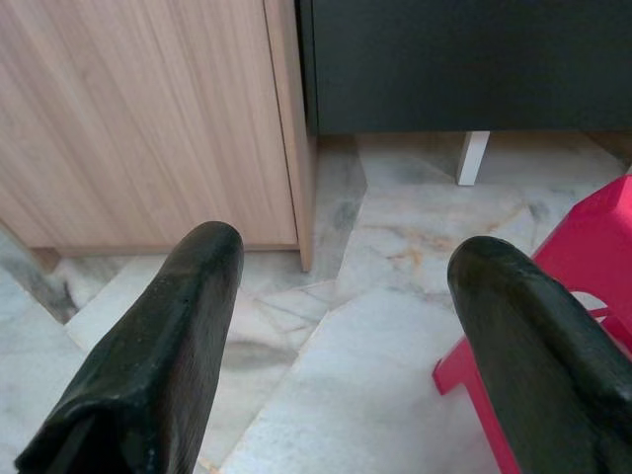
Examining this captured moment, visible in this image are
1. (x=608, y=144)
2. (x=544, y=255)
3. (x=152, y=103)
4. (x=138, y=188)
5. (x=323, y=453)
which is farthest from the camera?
(x=608, y=144)

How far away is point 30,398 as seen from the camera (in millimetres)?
696

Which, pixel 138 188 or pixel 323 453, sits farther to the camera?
pixel 138 188

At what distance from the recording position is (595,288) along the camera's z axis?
32.6 centimetres

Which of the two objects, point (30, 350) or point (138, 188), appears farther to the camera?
point (30, 350)

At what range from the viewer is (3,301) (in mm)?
838

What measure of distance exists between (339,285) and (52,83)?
58.0 cm

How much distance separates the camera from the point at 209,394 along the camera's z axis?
0.080m

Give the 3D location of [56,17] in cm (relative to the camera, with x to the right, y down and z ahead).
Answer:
(-30.6, -25.4, 46.8)

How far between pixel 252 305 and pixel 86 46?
509 mm

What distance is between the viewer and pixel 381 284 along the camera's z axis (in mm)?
818

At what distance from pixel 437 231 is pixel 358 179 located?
0.255 meters

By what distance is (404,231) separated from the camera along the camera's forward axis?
91.3 cm

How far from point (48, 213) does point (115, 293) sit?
205 millimetres

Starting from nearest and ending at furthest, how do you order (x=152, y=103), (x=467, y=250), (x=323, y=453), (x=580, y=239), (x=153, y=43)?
(x=467, y=250) < (x=580, y=239) < (x=153, y=43) < (x=152, y=103) < (x=323, y=453)

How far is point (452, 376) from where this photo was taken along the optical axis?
0.609 m

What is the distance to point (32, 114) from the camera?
1.874ft

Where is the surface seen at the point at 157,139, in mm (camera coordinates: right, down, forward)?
(-241, -141, 599)

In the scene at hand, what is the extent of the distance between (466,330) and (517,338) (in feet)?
0.091

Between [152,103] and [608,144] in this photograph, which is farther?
[608,144]

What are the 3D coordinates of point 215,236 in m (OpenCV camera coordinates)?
(-0.024, 0.001, 0.096)

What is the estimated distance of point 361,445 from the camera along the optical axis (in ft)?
2.023

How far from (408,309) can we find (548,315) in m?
0.733
